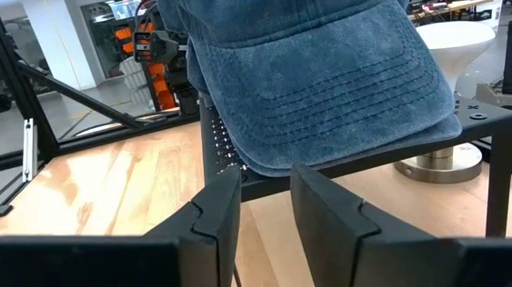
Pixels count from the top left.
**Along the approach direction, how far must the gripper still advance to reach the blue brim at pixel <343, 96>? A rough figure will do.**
10cm.

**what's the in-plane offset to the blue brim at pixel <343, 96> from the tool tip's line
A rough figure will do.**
6cm to the right / 0cm up.

